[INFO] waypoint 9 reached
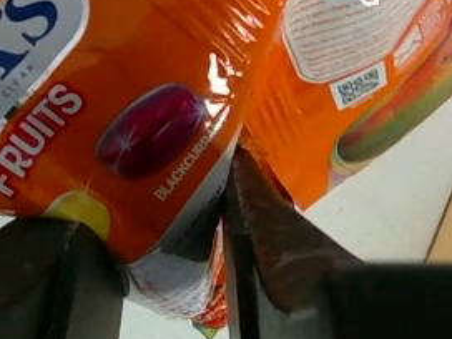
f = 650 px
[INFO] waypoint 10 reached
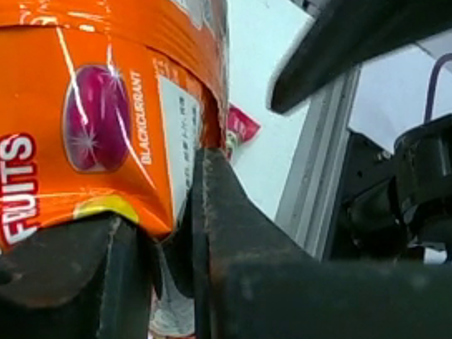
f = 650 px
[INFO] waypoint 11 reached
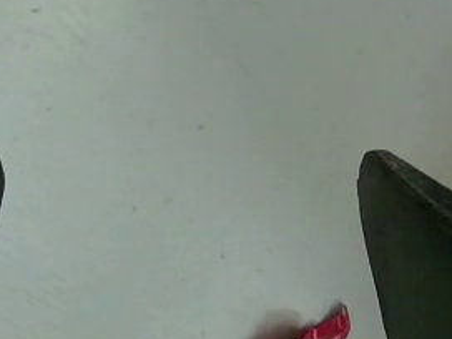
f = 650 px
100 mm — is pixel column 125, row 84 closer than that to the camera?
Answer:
no
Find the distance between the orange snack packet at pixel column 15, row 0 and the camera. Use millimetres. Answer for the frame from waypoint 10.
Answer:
about 99 mm
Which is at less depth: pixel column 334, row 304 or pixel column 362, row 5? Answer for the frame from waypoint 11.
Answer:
pixel column 362, row 5
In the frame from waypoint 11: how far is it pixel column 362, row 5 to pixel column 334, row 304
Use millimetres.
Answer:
about 231 mm
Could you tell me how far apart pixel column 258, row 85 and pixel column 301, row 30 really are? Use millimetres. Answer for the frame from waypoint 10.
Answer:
about 111 mm
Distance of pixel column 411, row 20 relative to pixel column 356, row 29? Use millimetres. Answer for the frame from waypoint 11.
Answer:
about 49 mm
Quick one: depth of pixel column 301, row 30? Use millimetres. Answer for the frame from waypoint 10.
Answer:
about 697 mm
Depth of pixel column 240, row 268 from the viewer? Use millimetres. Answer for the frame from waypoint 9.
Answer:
about 89 mm
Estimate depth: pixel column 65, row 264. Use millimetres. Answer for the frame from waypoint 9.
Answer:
about 84 mm
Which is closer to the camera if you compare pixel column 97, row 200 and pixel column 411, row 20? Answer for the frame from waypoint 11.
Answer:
pixel column 97, row 200
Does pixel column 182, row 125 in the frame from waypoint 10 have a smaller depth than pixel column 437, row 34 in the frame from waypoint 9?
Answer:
yes
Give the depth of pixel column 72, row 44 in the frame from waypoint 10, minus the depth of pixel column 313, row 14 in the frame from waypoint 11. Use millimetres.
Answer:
-264 mm
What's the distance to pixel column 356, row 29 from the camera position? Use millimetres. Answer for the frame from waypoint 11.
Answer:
about 389 mm
